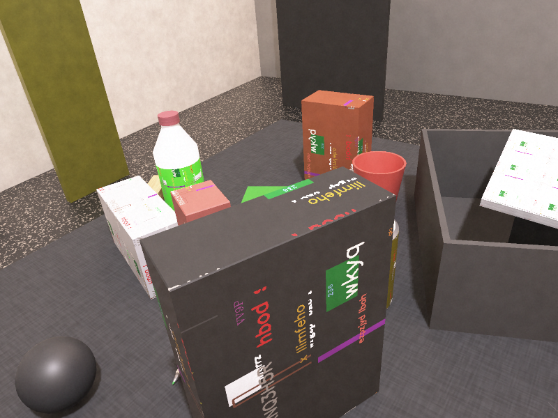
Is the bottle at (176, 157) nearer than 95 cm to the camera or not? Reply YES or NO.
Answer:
YES.
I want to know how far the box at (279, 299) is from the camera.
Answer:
~27.6 cm.
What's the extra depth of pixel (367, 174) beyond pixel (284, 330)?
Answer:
~32.9 cm.
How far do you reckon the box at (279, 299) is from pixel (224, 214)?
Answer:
~6.8 cm.
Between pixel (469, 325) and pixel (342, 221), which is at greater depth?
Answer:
Pixel (469, 325).
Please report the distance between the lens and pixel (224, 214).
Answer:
~28.9 cm.
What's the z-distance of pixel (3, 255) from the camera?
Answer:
~192.7 cm.
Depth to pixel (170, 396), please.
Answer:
~42.4 cm.
